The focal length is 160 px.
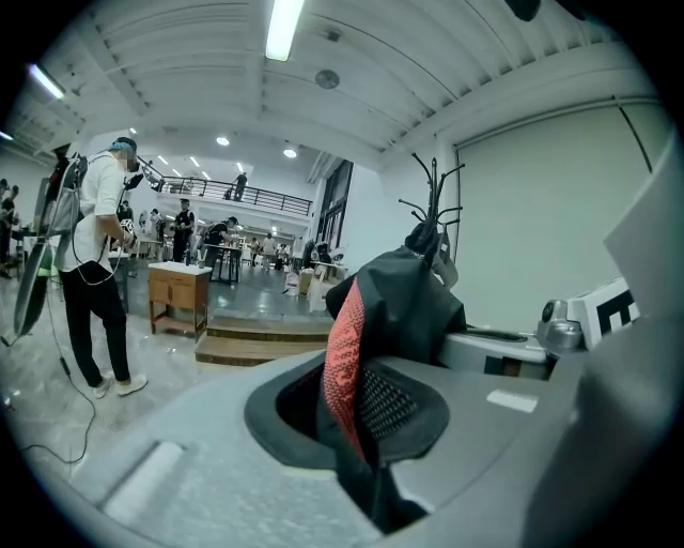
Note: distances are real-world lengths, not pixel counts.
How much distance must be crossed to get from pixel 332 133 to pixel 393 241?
5.776ft

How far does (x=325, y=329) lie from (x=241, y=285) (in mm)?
2107

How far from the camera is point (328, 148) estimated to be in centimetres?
197.9

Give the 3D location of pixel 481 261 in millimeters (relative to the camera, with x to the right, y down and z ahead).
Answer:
(1213, -86, 1135)

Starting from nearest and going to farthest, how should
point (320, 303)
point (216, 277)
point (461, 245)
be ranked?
point (461, 245) < point (320, 303) < point (216, 277)

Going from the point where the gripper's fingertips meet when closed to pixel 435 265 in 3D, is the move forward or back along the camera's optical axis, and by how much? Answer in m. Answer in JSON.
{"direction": "forward", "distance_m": 0.568}

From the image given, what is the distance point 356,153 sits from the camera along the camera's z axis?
211.1 centimetres

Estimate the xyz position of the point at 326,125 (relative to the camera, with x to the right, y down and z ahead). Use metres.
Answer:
(-0.198, -2.001, 1.762)

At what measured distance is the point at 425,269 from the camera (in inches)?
4.20

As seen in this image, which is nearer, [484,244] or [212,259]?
[484,244]

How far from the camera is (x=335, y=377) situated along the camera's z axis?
0.257 ft

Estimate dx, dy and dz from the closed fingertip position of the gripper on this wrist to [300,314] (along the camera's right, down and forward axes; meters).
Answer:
(-0.582, 0.555, 2.117)

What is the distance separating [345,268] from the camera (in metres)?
2.486

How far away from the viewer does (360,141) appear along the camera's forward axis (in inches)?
80.26

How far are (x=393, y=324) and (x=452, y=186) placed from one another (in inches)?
73.10

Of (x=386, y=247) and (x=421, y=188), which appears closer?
(x=421, y=188)

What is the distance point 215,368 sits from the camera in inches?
43.42

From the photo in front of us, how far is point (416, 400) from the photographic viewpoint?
0.177 feet

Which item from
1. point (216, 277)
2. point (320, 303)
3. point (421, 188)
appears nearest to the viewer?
point (421, 188)

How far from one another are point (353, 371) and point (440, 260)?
72.5cm

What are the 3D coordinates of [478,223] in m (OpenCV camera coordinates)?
(1.248, -0.441, 1.174)

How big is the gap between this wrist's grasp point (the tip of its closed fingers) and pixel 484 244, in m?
1.620

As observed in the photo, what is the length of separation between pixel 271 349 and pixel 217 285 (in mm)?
2029

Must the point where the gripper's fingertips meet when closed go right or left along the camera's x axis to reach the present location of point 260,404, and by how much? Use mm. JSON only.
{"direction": "left", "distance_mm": 39}

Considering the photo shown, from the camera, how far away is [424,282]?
0.349 ft

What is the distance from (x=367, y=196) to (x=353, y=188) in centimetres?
71.2

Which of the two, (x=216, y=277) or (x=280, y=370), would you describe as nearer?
(x=280, y=370)
